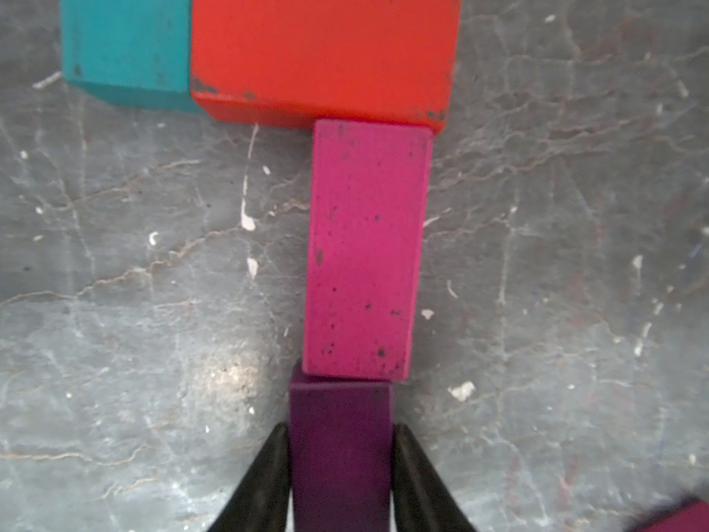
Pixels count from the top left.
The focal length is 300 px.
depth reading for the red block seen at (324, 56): 6.6 centimeters
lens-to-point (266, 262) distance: 8.8 centimeters
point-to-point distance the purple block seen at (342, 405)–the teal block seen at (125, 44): 9.5 centimeters
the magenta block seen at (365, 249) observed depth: 7.4 centimeters
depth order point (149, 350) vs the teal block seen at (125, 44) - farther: point (149, 350)
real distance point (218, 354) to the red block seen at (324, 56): 8.2 centimeters
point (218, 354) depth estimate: 9.2 centimeters
